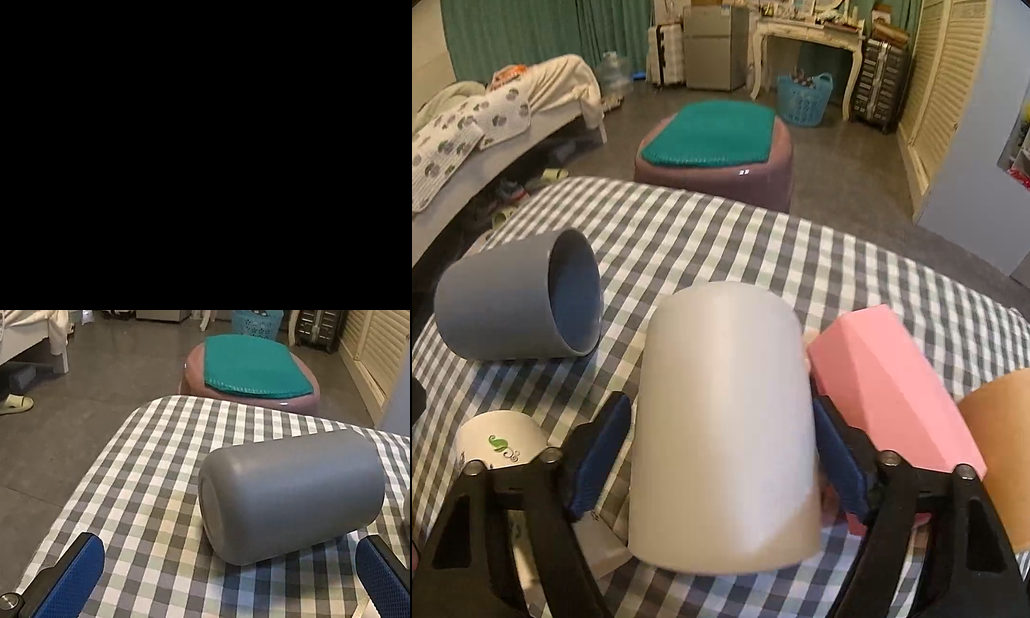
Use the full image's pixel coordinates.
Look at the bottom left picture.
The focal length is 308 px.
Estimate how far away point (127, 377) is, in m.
1.506
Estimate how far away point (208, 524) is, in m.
0.175
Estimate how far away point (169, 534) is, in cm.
19.2
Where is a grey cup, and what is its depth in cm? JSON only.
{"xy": [289, 493], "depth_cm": 15.1}
